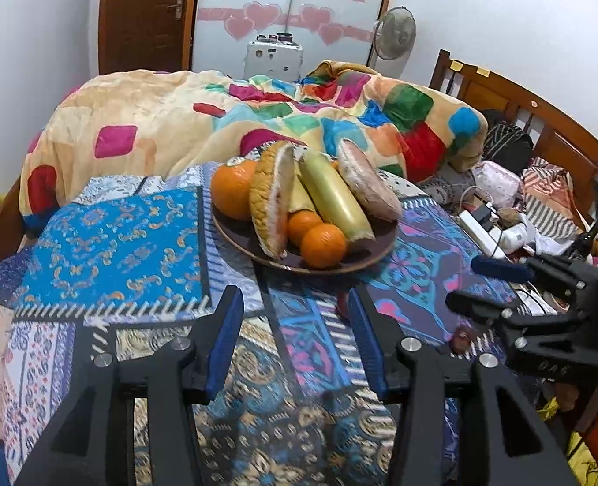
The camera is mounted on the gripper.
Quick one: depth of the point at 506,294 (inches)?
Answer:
9.4 inches
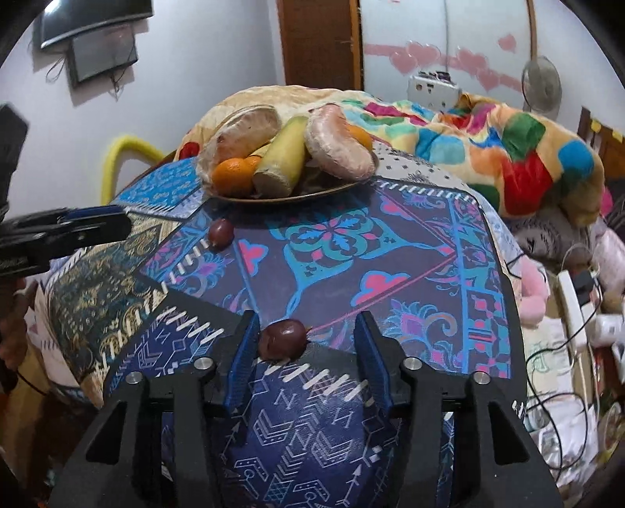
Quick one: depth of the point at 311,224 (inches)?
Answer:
7.5 inches
